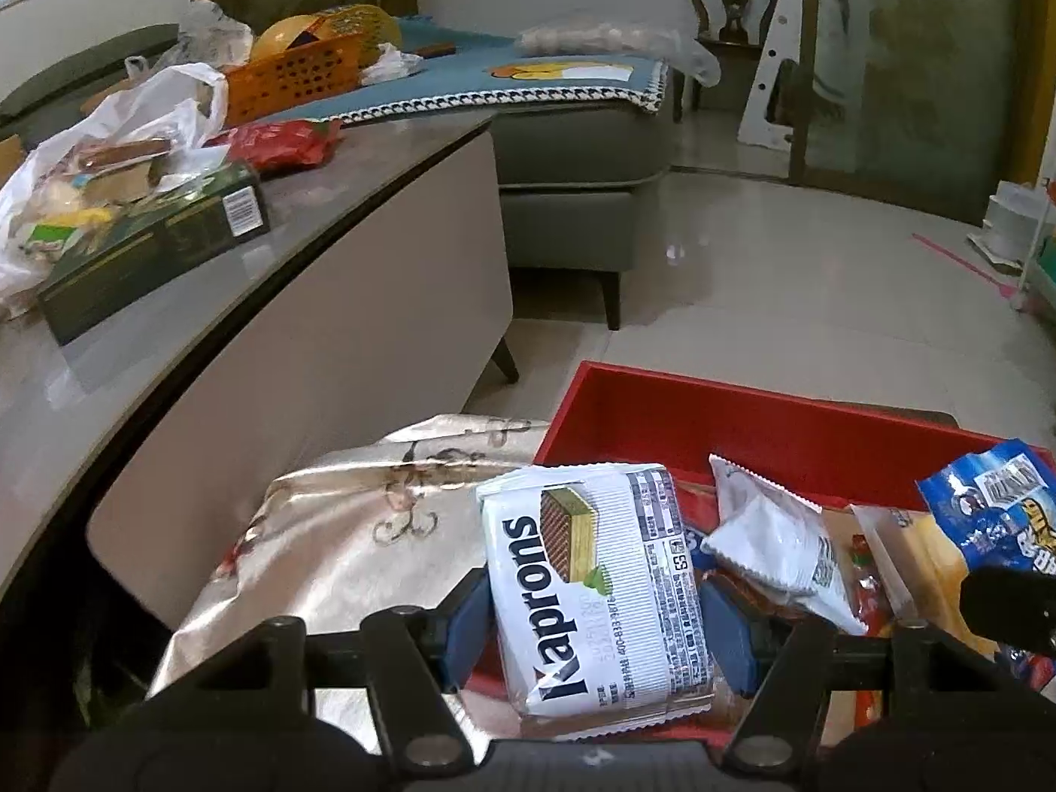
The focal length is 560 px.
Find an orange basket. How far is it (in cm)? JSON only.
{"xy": [319, 68], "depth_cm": 72.7}
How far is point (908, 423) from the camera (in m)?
0.264
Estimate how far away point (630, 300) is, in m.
0.995
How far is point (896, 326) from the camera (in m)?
0.955
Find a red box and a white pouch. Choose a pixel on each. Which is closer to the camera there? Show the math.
Red box: pixel (837, 456), depth ≈ 29.0 cm
White pouch: pixel (594, 595), depth ≈ 13.9 cm
Compare the depths: 13.9 < 29.0
Closer to the camera: white pouch
